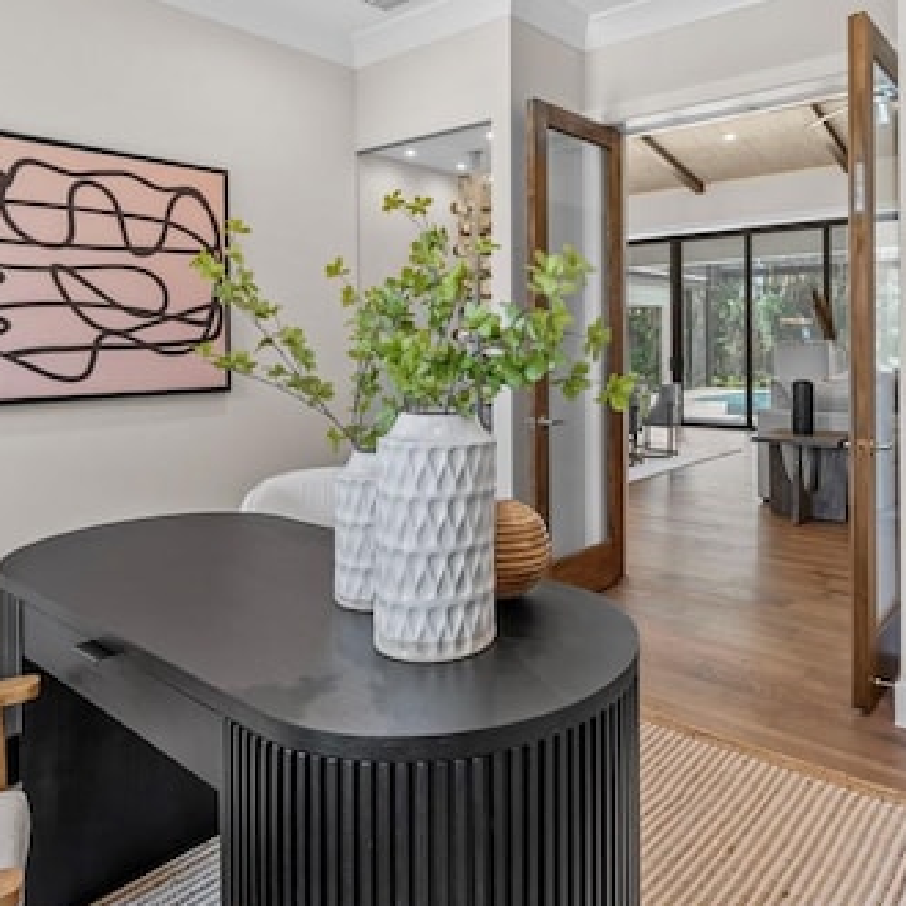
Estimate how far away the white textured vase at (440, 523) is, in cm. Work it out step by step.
Endpoints: (434, 413), (433, 664)
Real size ≈ 35.0 cm
Size in pixels = √((434 − 433)² + (664 − 413)²) = 251 px
Focal length ≈ 790 px
Distance = focal length × real size ÷ size in pixels = 790 × 35.0 ÷ 251 = 110.2 cm
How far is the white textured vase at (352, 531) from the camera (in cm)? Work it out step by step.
Endpoints: (357, 451), (353, 611)
Real size ≈ 26.8 cm
Size in pixels = √((357 − 353)² + (611 − 451)²) = 160 px
Distance = focal length × real size ÷ size in pixels = 790 × 26.8 ÷ 160 = 132.3 cm
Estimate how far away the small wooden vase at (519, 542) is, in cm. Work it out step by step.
Endpoints: (515, 498), (515, 598)
Real size ≈ 16.7 cm
Size in pixels = 598 − 498 = 100 px
Distance = focal length × real size ÷ size in pixels = 790 × 16.7 ÷ 100 = 131.9 cm
